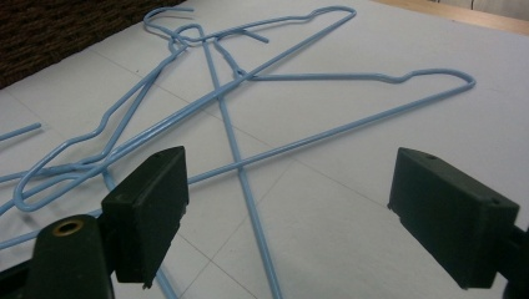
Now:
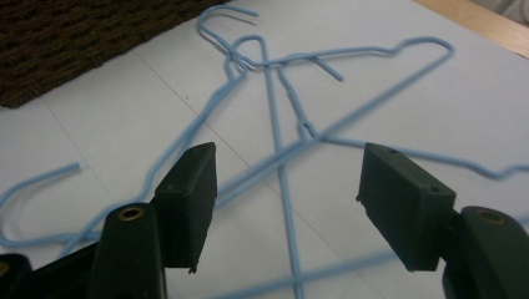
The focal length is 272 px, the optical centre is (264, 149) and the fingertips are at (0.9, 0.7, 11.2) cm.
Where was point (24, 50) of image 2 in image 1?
out of view
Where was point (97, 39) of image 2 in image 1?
[53, 36]
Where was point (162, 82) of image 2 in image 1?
[116, 65]
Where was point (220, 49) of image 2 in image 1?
[164, 37]
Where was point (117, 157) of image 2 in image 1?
[77, 117]
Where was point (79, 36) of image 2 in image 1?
[36, 33]
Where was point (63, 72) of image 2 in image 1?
[23, 65]
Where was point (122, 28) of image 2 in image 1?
[76, 27]
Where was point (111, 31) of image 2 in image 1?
[66, 30]
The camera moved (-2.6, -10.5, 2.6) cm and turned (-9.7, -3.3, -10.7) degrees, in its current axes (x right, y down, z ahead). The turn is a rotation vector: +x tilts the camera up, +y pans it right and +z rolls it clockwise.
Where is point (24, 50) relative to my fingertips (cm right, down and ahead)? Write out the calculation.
Match in image 1: out of view, so can't triangulate
Depth by eye ≈ 21.2 cm
Right of the camera = (x − centre x) × depth ÷ focal length = (24 − 264) × 21.2 ÷ 272 = -18.7 cm
Down from the camera = (y − centre y) × depth ÷ focal length = (50 − 149) × 21.2 ÷ 272 = -7.7 cm
Offset = (right, down, depth) − fingertips = (-18.7, -7.7, 21.2) − (0.9, 0.7, 11.2) = (-19.6, -8.4, 10.0) cm
Between the fingers? no
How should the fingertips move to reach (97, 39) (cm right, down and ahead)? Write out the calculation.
Match in image 1: (53, 36)
Lens distortion: small
With the camera's turn undone = (53, 36) rotated by (9.7, 3.3, 10.7) degrees = (87, -56)
Disparity in y = -56 − 39 = -95 px
Pixels from centre = -56 − 149 = -205 px
Depth = (focal length × move down − pixels from centre × move ahead) ÷ disparity = (272 × (-10.5) − (-205) × 2.6) ÷ (-95) = (-2856 − (-533)) ÷ (-95) = -2323 ÷ (-95) = 24.5 cm
Right of the camera = (x − centre x) × depth ÷ focal length = (97 − 264) × 24.5 ÷ 272 = -15.0 cm
Down from the camera = (y − centre y) × depth ÷ focal length = (39 − 149) × 24.5 ÷ 272 = -9.9 cm
Offset = (right, down, depth) − fingertips = (-15.0, -9.9, 24.5) − (0.9, 0.7, 11.2) = (-15.9, -10.6, 13.3) cm
Between the fingers? no
